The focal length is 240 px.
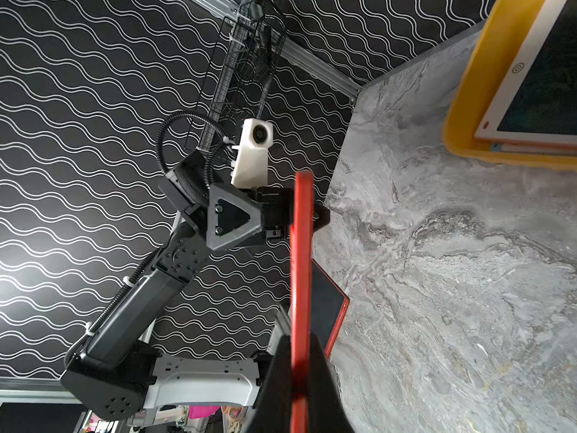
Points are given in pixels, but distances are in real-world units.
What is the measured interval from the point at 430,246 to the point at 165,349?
787mm

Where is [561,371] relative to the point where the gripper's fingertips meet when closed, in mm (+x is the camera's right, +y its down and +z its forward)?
(262, 93, 129)

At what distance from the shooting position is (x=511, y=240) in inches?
11.39

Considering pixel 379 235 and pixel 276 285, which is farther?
pixel 276 285

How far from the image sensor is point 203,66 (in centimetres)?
68.5

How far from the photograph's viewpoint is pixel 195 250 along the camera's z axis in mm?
347

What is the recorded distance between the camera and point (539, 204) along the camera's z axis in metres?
0.27

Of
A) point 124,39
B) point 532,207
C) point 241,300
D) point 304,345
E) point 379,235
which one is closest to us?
point 304,345

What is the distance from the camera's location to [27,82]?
1.893 feet

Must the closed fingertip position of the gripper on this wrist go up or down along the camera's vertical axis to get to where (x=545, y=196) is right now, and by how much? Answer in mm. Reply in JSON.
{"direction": "up", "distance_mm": 71}

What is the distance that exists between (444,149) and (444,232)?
0.15 meters

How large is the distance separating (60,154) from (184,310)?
496 millimetres

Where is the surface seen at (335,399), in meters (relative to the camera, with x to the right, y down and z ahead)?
(0.013, 0.046, 0.065)

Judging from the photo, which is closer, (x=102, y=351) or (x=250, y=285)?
(x=102, y=351)

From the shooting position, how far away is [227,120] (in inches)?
28.40

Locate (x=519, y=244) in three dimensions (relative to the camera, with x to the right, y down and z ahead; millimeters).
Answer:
(283, 31, 282)

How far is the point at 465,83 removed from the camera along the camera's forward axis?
34.3 centimetres

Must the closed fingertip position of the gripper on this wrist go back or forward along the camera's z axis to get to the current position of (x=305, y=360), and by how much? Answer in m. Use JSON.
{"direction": "back", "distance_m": 0.018}

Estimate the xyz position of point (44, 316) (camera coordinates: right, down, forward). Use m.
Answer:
(-0.614, 0.235, 0.649)

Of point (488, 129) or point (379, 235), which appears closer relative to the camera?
point (488, 129)

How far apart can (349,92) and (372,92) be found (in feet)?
0.42

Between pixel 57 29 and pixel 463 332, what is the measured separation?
3.204 ft

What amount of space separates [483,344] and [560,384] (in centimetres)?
7.0

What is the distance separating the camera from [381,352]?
42.4 centimetres

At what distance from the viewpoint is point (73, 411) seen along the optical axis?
717 mm

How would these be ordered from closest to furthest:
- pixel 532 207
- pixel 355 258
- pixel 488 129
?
pixel 532 207 < pixel 488 129 < pixel 355 258

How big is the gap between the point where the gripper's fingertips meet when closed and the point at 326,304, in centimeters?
55.1
